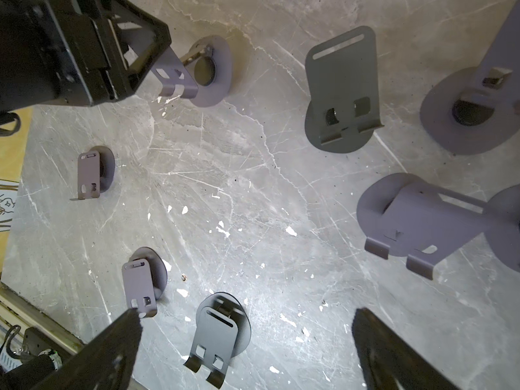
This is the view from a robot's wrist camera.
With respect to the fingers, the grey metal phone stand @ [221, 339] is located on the left.
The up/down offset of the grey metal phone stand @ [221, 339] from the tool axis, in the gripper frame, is 0.208 m down.
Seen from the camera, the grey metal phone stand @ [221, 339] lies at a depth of 0.299 m.
